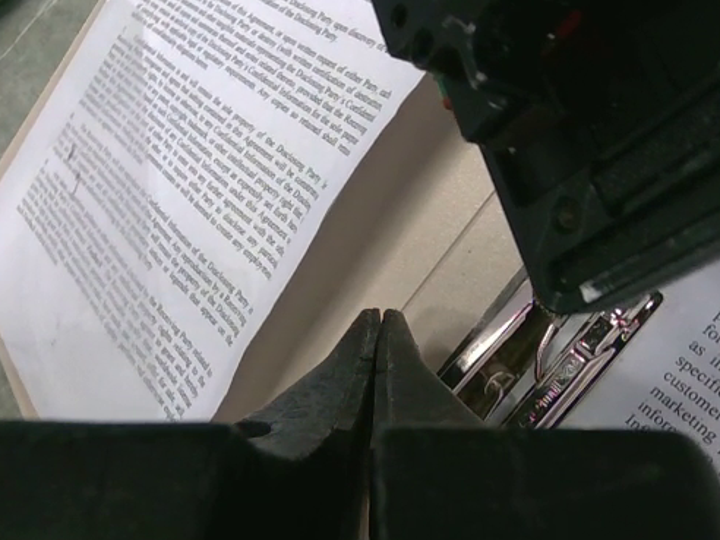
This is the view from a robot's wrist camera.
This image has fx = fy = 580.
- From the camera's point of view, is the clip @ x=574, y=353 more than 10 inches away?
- no
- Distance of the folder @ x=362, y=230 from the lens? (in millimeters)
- 180 millimeters
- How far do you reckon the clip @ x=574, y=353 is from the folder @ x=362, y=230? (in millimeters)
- 74 millimeters
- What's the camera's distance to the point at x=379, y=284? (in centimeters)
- 17 centimeters
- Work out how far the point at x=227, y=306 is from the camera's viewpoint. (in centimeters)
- 20 centimeters
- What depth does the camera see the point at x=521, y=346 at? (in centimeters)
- 14 centimeters
